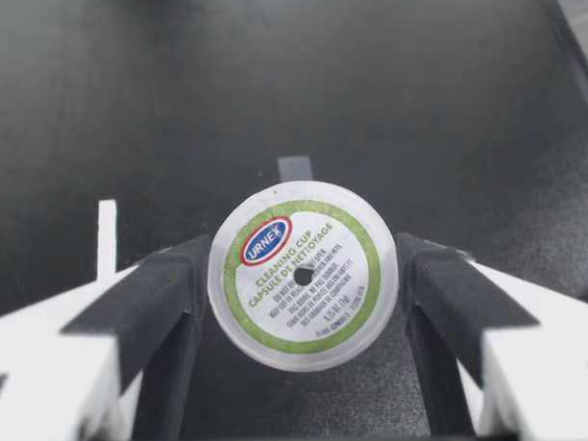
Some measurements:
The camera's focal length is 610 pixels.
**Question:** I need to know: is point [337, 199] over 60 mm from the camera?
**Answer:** yes

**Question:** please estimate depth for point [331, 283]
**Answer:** I'd estimate 127 mm.

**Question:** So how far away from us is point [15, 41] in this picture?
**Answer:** 389 mm or so.

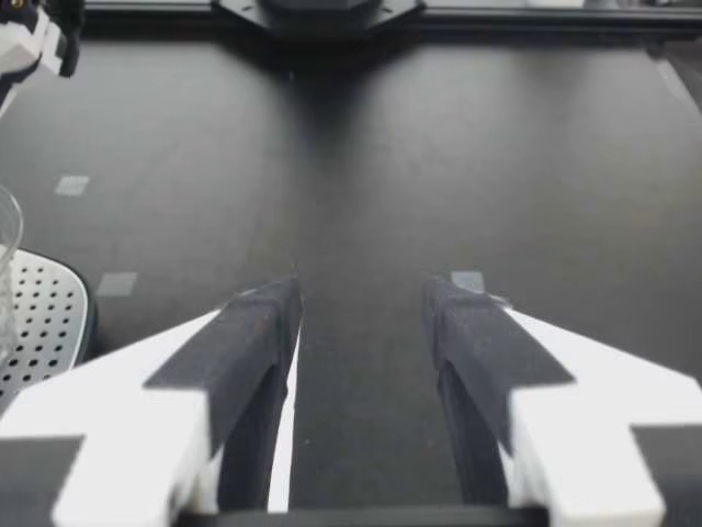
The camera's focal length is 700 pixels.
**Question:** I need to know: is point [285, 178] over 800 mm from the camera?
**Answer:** no

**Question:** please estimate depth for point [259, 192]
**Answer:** I'd estimate 481 mm.

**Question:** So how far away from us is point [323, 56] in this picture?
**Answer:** 613 mm or so.

